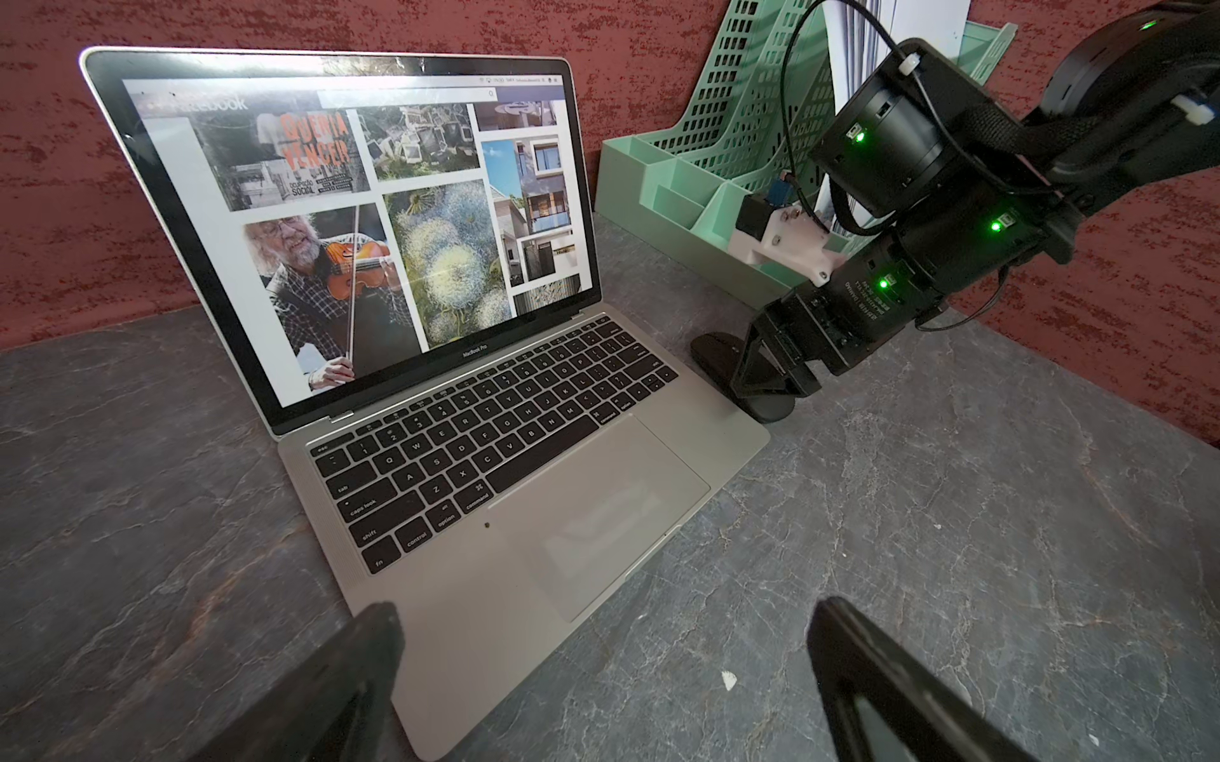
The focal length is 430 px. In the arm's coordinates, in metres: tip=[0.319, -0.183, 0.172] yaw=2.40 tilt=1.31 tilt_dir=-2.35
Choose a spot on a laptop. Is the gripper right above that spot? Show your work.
Laptop: pixel (506, 446)
Going straight down, the gripper lands at: (556, 761)
Error right in the picture ≈ -0.051 m
Error up in the picture ≈ 0.166 m
Picture right, in the arm's axes = (cos(yaw), sin(yaw)) = (cos(2.40), sin(2.40)) = (-0.737, 0.675)
Picture up, in the arm's axes = (-sin(yaw), cos(yaw)) = (-0.675, -0.737)
Move = error right × picture right + error up × picture up = -0.051 × (-0.737, 0.675) + 0.166 × (-0.675, -0.737) = (-0.074, -0.157) m
New position = tip + move = (0.319, -0.183) + (-0.074, -0.157) = (0.245, -0.340) m
Distance to move = √((-0.074)² + (-0.157)²) = 0.174 m
Lined up (within 0.02 m)? 0.174 ≥ 0.02, so no
